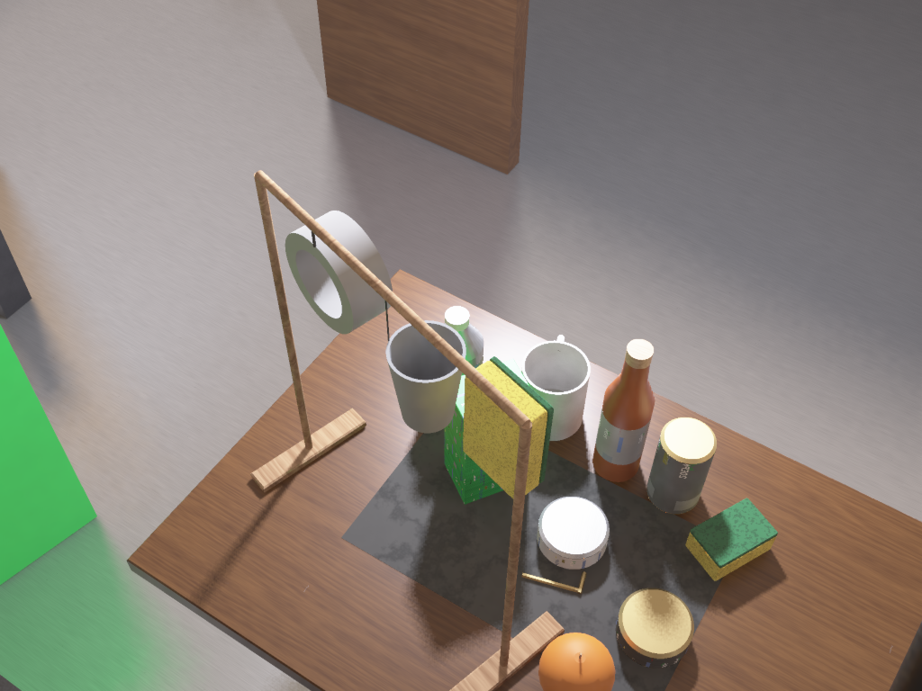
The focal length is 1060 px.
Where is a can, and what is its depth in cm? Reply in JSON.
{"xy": [573, 533], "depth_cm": 126.6}
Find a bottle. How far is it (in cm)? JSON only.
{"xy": [626, 417], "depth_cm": 124.6}
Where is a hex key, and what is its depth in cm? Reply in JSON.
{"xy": [557, 584], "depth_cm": 125.7}
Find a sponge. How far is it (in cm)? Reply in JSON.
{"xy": [501, 431], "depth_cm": 87.1}
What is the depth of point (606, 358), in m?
2.54
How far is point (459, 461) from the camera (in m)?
1.28
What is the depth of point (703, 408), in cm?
244.7
